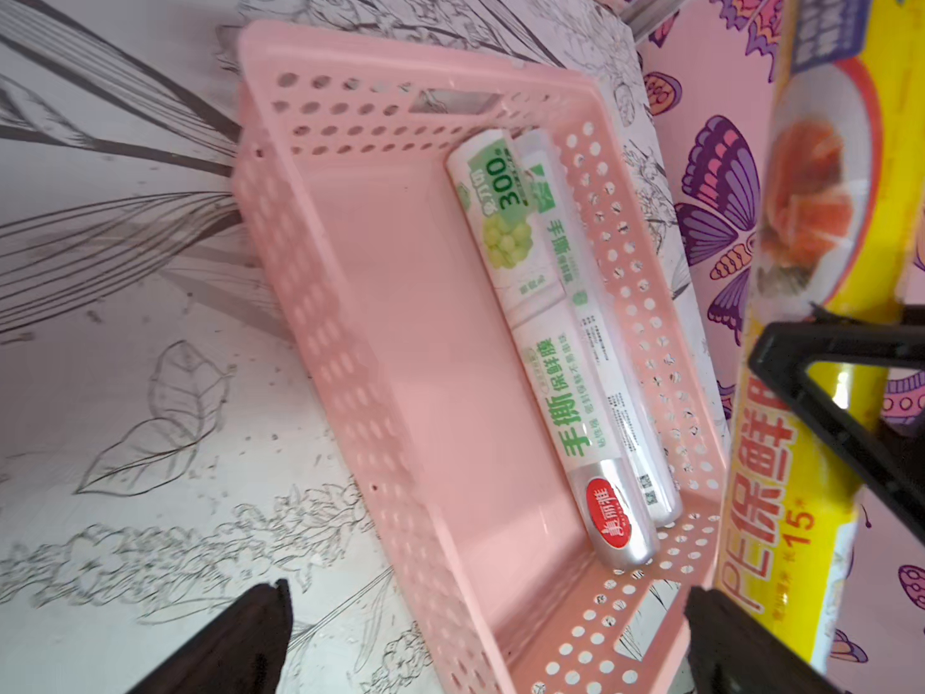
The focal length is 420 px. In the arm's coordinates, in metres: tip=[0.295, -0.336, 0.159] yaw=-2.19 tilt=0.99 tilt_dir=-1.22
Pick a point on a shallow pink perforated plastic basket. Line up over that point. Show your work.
Shallow pink perforated plastic basket: pixel (524, 612)
Where the gripper would land: (292, 557)
Error right in the picture ≈ 0.151 m
Error up in the picture ≈ -0.043 m
Picture right, in the arm's axes = (cos(yaw), sin(yaw)) = (cos(-2.19), sin(-2.19)) = (-0.580, -0.814)
Picture up, in the arm's axes = (-sin(yaw), cos(yaw)) = (0.814, -0.580)
Move = error right × picture right + error up × picture up = 0.151 × (-0.580, -0.814) + (-0.043) × (0.814, -0.580) = (-0.123, -0.098) m
New position = tip + move = (0.295, -0.336) + (-0.123, -0.098) = (0.172, -0.434) m
Distance to move = √((-0.123)² + (-0.098)²) = 0.157 m
Already lined up (within 0.02 m)? 0.157 ≥ 0.02, so no
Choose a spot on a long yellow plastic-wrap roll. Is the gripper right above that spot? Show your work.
Long yellow plastic-wrap roll: pixel (864, 56)
Where the gripper would land: (292, 557)
Error right in the picture ≈ 0.063 m
Error up in the picture ≈ 0.126 m
Picture right, in the arm's axes = (cos(yaw), sin(yaw)) = (cos(-2.19), sin(-2.19)) = (-0.580, -0.814)
Picture up, in the arm's axes = (-sin(yaw), cos(yaw)) = (0.814, -0.580)
Move = error right × picture right + error up × picture up = 0.063 × (-0.580, -0.814) + 0.126 × (0.814, -0.580) = (0.066, -0.124) m
New position = tip + move = (0.295, -0.336) + (0.066, -0.124) = (0.361, -0.460) m
Distance to move = √(0.066² + (-0.124)²) = 0.140 m
Lined up (within 0.02 m)? 0.140 ≥ 0.02, so no
